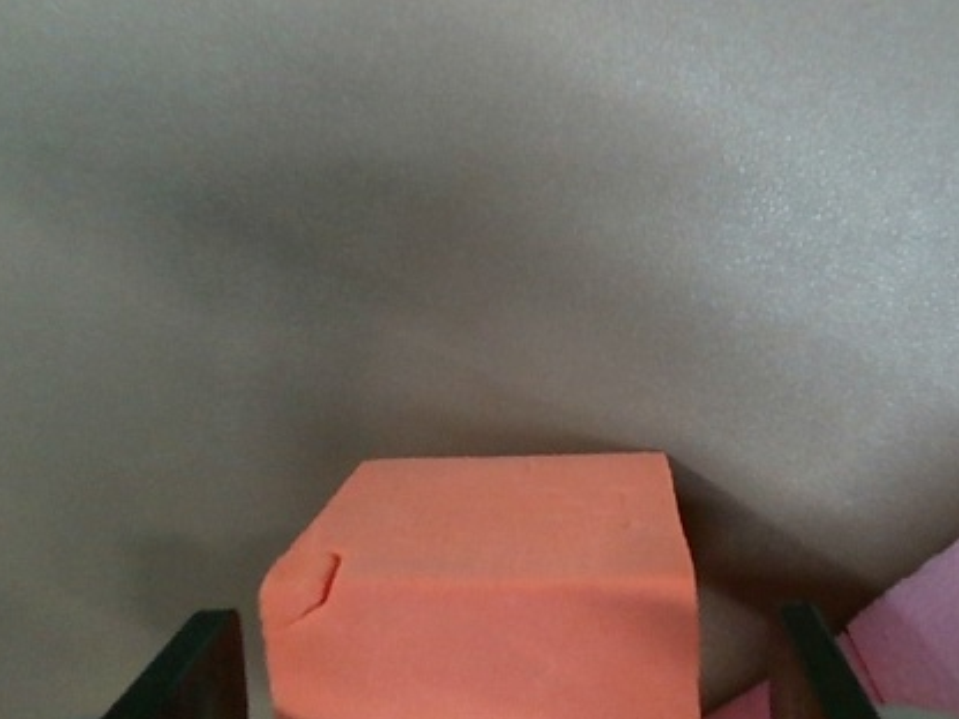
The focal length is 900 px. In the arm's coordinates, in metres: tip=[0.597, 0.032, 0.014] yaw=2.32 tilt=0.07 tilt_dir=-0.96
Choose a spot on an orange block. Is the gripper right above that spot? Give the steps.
Orange block: at (482, 639)
Spot straight below the gripper: (509, 620)
Gap right in the picture: about 0.001 m
Gap up in the picture: about 0.017 m, ignoring height (the point only appears below the landing spot because of the viewpoint)
Picture right, in the arm's axes = (cos(yaw), sin(yaw)) = (cos(2.32), sin(2.32)) = (-0.681, 0.732)
Picture up, in the arm's axes = (-sin(yaw), cos(yaw)) = (-0.732, -0.681)
Move = gap right * picture right + gap up * picture up = 0.001 * (-0.681, 0.732) + 0.017 * (-0.732, -0.681) = (-0.013, -0.011) m
New position = tip + move = (0.597, 0.032) + (-0.013, -0.011) = (0.584, 0.021) m
Length of the move = sqrt((-0.013)^2 + (-0.011)^2) = 0.017 m
Lined up (within 0.02 m)? 0.017 < 0.02, so yes
